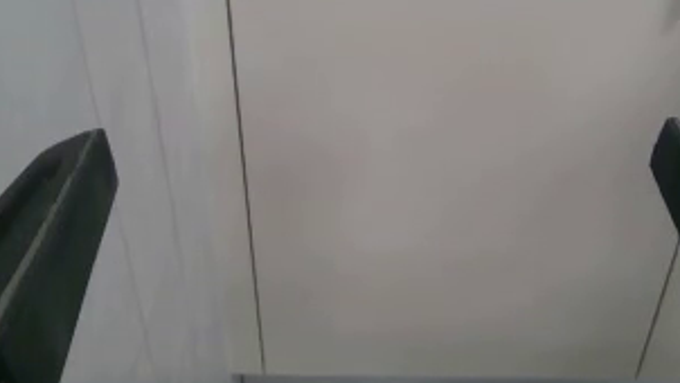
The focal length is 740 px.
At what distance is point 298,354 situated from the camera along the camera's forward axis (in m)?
0.76

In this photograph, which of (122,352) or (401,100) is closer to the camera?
(122,352)

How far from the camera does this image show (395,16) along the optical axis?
1.795 feet

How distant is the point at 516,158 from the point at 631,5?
0.493ft

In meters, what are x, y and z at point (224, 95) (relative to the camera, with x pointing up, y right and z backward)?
(0.077, -0.094, -0.585)

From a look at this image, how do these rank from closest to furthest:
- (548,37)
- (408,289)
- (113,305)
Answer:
1. (113,305)
2. (548,37)
3. (408,289)

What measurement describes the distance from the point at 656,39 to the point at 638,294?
263 mm

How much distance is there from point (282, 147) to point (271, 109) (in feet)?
0.12

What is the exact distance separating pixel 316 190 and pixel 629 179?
26.8cm

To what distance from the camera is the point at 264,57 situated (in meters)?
0.57

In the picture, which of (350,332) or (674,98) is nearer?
(674,98)

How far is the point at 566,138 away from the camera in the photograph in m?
0.60

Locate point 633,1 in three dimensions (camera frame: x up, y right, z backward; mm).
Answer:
(140, 215, -537)

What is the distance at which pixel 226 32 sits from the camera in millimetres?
555

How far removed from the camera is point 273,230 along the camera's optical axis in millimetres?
665

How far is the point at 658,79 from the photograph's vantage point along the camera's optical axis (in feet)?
1.88

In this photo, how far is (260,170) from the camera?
62.9 centimetres

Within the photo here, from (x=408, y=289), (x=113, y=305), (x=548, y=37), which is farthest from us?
(x=408, y=289)

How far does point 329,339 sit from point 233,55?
317 mm

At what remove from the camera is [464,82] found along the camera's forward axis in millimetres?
577

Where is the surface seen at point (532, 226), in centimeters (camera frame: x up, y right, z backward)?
(-3.1, 17.1, -65.7)

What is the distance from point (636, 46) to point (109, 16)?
0.39 m
